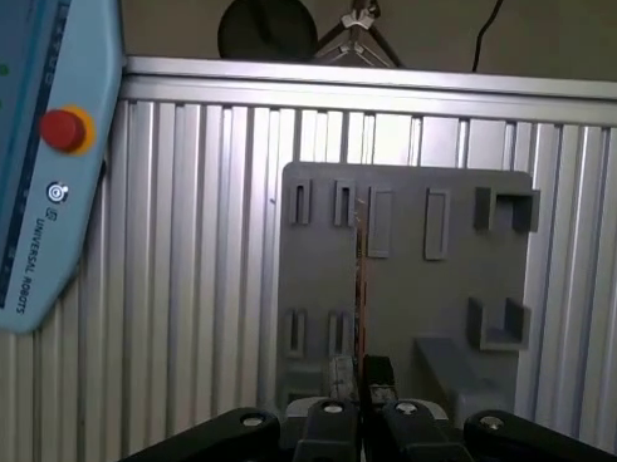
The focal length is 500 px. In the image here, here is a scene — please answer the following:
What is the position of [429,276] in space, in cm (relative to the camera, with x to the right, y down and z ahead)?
(10.1, 3.8, 41.5)

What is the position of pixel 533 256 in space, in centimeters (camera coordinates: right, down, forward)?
(19.2, 2.2, 41.8)

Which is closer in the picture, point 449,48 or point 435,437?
point 435,437

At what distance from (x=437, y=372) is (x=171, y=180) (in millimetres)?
261

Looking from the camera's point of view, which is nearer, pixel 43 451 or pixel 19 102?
pixel 19 102

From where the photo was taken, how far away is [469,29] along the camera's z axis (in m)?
1.221

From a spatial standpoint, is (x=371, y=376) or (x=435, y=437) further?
(x=371, y=376)

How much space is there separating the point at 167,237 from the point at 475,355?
0.923 ft

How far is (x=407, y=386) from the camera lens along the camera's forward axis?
42.7 cm

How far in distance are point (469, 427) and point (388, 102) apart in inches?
13.10

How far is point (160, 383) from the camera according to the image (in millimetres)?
439

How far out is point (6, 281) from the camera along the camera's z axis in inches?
15.77

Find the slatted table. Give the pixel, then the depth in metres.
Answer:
[194,291], 0.433 metres

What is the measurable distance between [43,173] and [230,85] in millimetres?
163

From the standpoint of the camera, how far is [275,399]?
43.1 centimetres

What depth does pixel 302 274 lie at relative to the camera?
1.373ft

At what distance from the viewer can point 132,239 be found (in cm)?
43.0

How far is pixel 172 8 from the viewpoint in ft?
4.104
